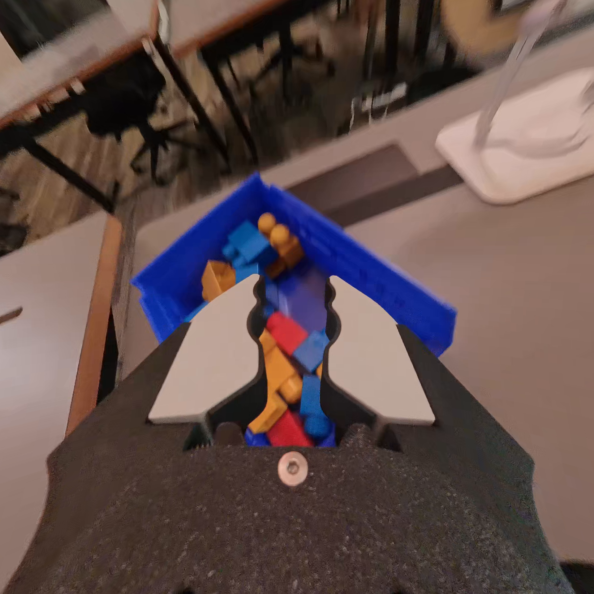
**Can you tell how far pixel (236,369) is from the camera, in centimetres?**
7.4 centimetres

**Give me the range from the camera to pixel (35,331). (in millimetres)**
387 millimetres

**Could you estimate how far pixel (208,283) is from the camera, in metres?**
0.344 metres

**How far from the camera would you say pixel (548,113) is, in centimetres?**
33.7 centimetres

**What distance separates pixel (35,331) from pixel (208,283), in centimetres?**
29.6 centimetres

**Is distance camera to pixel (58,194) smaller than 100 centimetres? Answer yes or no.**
no

